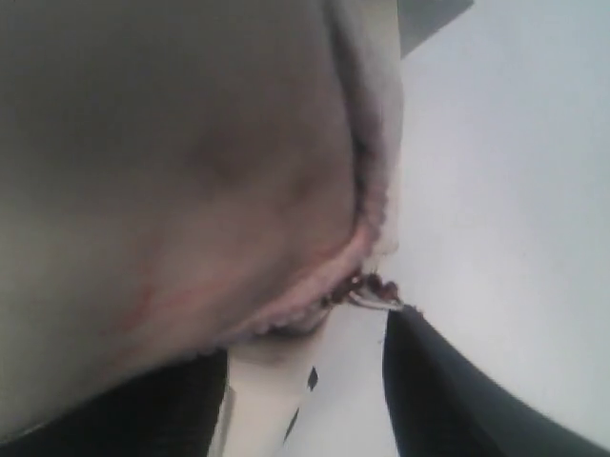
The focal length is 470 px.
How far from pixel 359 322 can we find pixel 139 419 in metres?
0.209

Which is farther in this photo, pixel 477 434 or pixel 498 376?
pixel 498 376

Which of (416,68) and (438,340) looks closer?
(438,340)

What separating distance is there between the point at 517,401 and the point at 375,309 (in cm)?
19.7

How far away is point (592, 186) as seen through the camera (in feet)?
1.255

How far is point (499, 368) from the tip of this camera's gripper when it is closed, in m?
0.224

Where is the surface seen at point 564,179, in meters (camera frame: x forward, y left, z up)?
(0.367, -0.203, 0.022)

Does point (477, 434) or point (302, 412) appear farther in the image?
point (302, 412)

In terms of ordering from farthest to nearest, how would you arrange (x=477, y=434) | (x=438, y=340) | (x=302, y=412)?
(x=302, y=412) > (x=438, y=340) > (x=477, y=434)

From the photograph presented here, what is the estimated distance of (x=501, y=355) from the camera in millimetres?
299

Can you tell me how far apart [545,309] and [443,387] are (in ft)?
0.939

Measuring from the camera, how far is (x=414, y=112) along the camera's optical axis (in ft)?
1.024

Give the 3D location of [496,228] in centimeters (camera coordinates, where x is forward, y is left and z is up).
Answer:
(32.0, -13.1, -1.4)

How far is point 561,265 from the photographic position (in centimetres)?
34.3

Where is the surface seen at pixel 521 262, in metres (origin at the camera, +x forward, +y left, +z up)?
(0.324, -0.150, -0.038)

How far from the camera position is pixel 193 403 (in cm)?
8.6

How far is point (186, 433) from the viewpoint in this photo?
82 millimetres

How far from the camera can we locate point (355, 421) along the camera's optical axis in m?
0.253

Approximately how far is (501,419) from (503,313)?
0.849ft

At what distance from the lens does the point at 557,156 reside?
0.370m

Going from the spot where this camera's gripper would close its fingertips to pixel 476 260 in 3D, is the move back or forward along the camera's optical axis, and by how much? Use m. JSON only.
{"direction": "forward", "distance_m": 0.185}

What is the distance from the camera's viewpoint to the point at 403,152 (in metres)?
0.300

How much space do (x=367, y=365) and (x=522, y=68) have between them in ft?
0.872

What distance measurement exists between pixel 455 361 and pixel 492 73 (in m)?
0.318

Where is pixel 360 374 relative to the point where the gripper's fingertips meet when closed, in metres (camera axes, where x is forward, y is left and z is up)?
(0.141, -0.030, -0.061)

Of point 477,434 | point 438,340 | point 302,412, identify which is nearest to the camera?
point 477,434

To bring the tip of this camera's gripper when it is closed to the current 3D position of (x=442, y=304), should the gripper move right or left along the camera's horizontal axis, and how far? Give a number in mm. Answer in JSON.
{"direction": "right", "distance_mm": 83}
